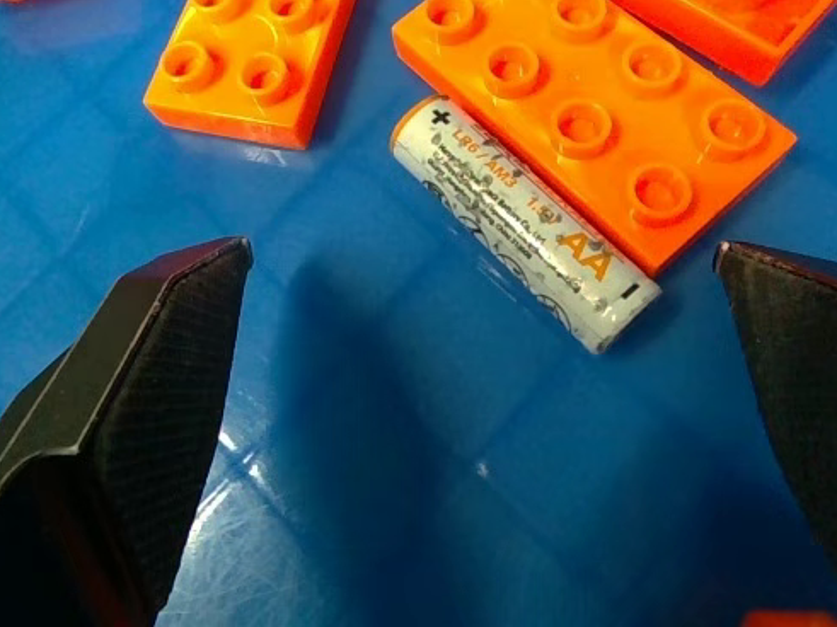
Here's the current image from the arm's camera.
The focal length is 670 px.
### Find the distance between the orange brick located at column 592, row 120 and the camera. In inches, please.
In camera coordinates, the orange brick located at column 592, row 120 has a depth of 4.3 in.

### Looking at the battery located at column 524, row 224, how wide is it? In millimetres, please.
The battery located at column 524, row 224 has a width of 13 mm.

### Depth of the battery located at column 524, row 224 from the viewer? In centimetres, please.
The depth of the battery located at column 524, row 224 is 10.2 cm.

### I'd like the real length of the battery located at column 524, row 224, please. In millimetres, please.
Measured along its longest side, the battery located at column 524, row 224 is about 47 mm.

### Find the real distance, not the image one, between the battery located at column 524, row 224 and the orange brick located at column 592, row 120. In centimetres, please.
The battery located at column 524, row 224 and the orange brick located at column 592, row 120 are 2.2 cm apart.

